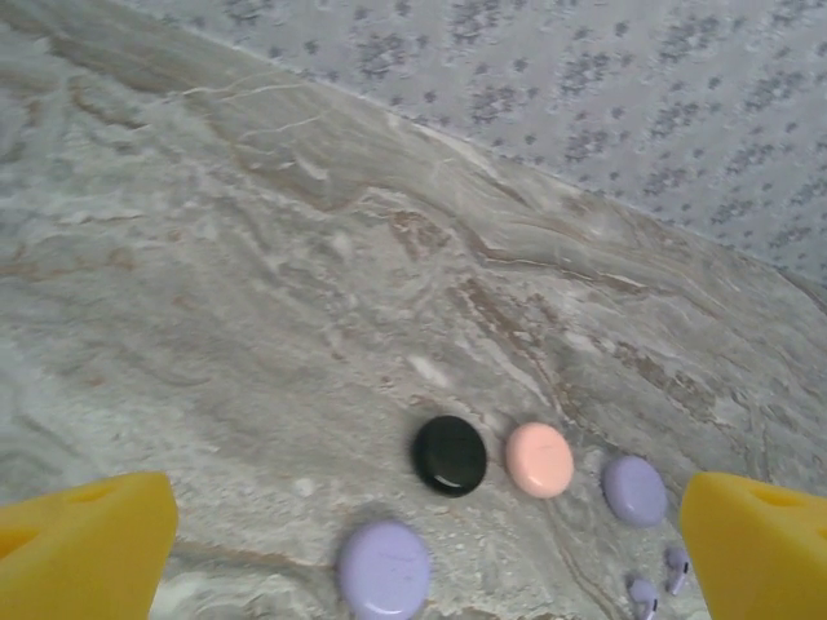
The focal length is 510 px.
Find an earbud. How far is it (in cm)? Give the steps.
Location: (679, 562)
Opposite edges: (679, 548), (679, 590)
Size in pixels = 590 - 548 = 42 px
True size ≈ 2.8 cm
Distance from the camera = focal length × true size / size in pixels = 510 × 2.8 / 42 = 34.0 cm
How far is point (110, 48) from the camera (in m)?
0.36
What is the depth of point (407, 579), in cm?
25.5
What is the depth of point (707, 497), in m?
0.09
